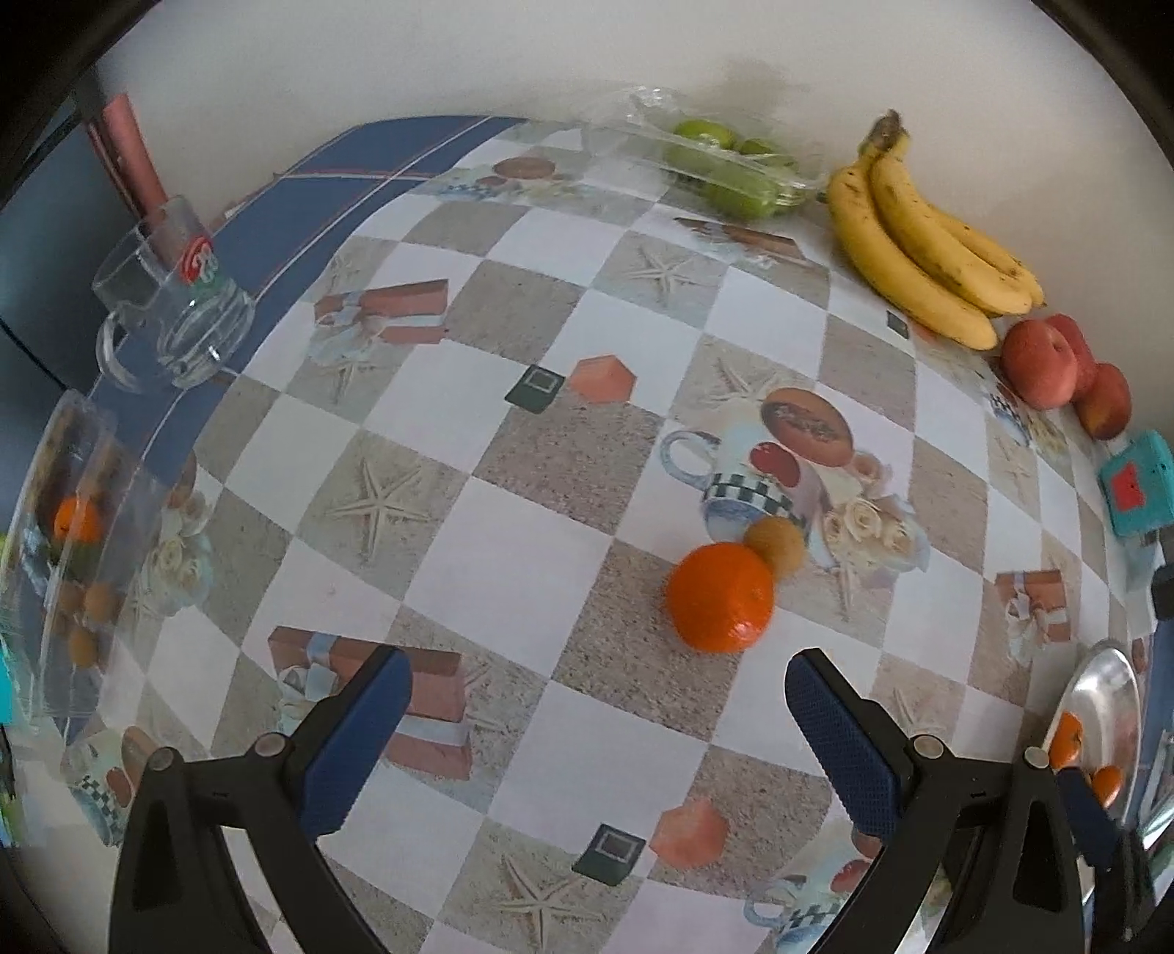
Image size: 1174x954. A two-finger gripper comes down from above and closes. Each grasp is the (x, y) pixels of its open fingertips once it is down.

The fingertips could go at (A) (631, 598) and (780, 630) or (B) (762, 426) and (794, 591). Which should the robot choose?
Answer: A

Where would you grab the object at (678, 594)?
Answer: [[676, 534], [748, 674]]

